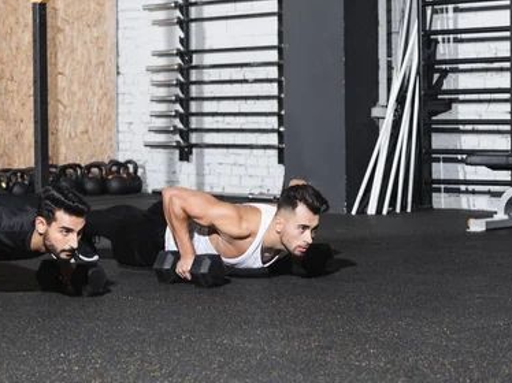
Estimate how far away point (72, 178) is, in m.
9.414
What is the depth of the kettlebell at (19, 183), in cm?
896.9
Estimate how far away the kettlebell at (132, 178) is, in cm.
966.4
